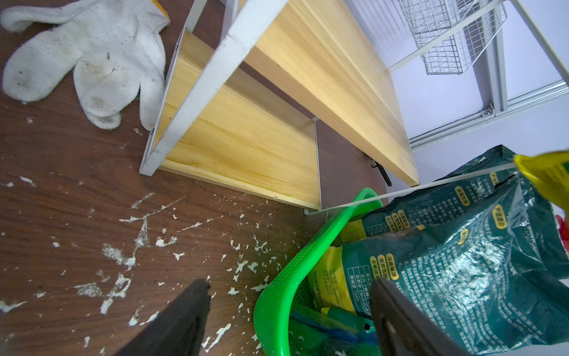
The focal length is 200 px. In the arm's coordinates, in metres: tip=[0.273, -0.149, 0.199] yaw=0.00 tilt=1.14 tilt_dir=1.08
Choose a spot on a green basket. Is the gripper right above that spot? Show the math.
Green basket: at (271, 313)
Where the gripper would land: (161, 286)
Offset right in the picture ≈ 0.086 m
Offset up in the picture ≈ -0.024 m
Picture right, in the arm's axes = (cos(yaw), sin(yaw)) = (cos(0.00), sin(0.00)) = (1.000, 0.000)
Picture up, in the arm's axes = (-sin(yaw), cos(yaw)) = (0.000, 1.000)
Move = offset right · picture right + offset up · picture up = 0.086 · (1.000, 0.000) + (-0.024) · (0.000, 1.000) = (0.086, -0.024) m
Goal = tip + move = (0.273, -0.149) + (0.086, -0.024) = (0.359, -0.173) m
Length of the move = √(0.086² + (-0.024)²) = 0.089 m
Lined up (within 0.02 m)? 0.089 ≥ 0.02, so no
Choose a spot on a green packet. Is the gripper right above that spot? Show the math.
Green packet: at (467, 266)
Where the gripper would land: (161, 286)
Offset right in the picture ≈ 0.242 m
Offset up in the picture ≈ 0.017 m
Picture right, in the arm's axes = (cos(yaw), sin(yaw)) = (cos(0.00), sin(0.00)) = (1.000, 0.000)
Picture up, in the arm's axes = (-sin(yaw), cos(yaw)) = (0.000, 1.000)
Move = offset right · picture right + offset up · picture up = 0.242 · (1.000, 0.000) + 0.017 · (0.000, 1.000) = (0.242, 0.017) m
Goal = tip + move = (0.273, -0.149) + (0.242, 0.017) = (0.515, -0.132) m
Length of the move = √(0.242² + 0.017²) = 0.243 m
Lined up (within 0.02 m)? 0.243 ≥ 0.02, so no
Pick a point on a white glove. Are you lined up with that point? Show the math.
White glove: at (107, 41)
Where the gripper would land: (161, 286)
Offset right in the picture ≈ -0.119 m
Offset up in the picture ≈ 0.227 m
Picture right, in the arm's axes = (cos(yaw), sin(yaw)) = (cos(0.00), sin(0.00)) = (1.000, 0.000)
Picture up, in the arm's axes = (-sin(yaw), cos(yaw)) = (0.000, 1.000)
Move = offset right · picture right + offset up · picture up = -0.119 · (1.000, 0.000) + 0.227 · (0.000, 1.000) = (-0.119, 0.227) m
Goal = tip + move = (0.273, -0.149) + (-0.119, 0.227) = (0.154, 0.078) m
Length of the move = √((-0.119)² + 0.227²) = 0.256 m
Lined up (within 0.02 m)? 0.256 ≥ 0.02, so no
